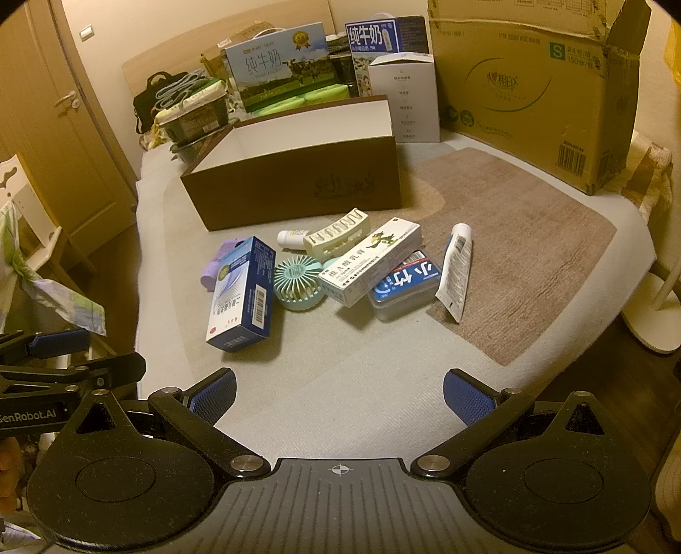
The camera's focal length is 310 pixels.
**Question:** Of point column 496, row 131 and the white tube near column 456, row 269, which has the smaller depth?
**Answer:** the white tube near column 456, row 269

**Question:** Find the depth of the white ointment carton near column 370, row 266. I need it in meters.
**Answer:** ~0.316 m

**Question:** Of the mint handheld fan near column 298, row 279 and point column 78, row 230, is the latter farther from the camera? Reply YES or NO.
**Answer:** YES

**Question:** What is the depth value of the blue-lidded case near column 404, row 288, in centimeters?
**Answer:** ~32.6 cm

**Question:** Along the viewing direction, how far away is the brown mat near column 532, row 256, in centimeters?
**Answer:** ~35.4 cm

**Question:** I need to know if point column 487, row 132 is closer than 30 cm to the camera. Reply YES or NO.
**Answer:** NO

